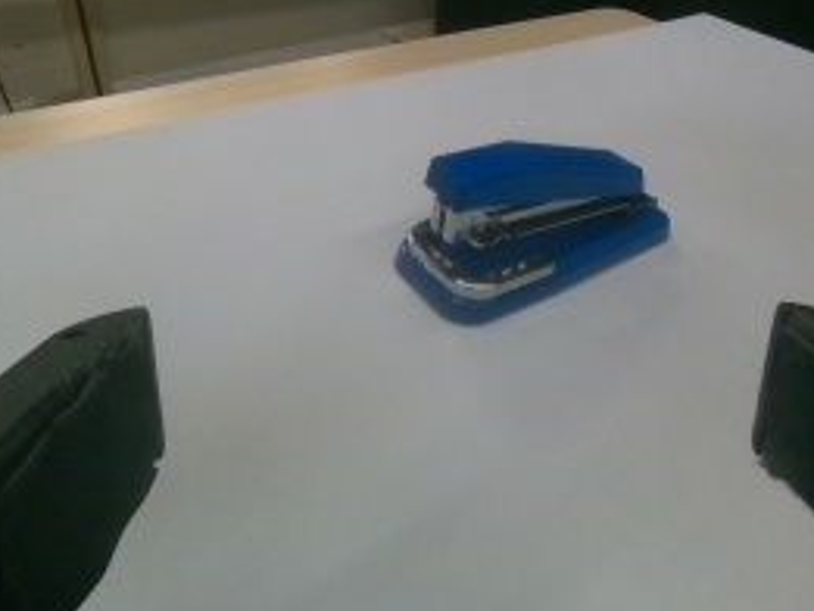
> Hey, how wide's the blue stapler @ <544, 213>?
I'd say 0.068 m.
